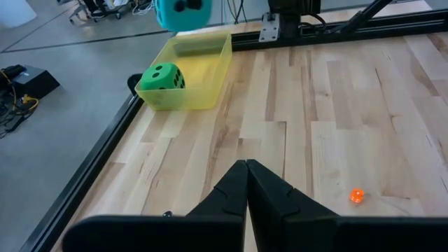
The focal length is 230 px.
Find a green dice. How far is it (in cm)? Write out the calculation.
Pixel: (162, 77)
Endpoints: (142, 77), (182, 75)
Span in pixels = sqrt((182 - 142)**2 + (77 - 75)**2) = 40 px
True span ~ 9.0 cm
Distance = focal length * true span / span in pixels = 230 * 9.0 / 40 = 51.8 cm
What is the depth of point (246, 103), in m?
0.498
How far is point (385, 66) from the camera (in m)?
0.481
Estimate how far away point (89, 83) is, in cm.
271.9
